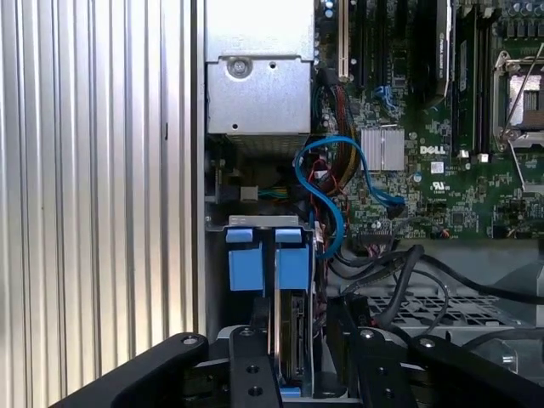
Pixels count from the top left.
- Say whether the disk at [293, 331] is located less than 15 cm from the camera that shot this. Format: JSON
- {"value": false}
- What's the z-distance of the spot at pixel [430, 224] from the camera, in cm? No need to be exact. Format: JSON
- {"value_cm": 35}
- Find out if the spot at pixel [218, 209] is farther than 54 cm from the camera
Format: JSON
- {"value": false}
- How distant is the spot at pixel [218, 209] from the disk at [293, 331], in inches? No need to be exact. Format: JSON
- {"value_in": 4}
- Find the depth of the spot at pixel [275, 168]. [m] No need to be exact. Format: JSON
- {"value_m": 0.34}
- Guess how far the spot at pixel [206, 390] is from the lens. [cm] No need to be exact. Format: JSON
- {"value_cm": 10}
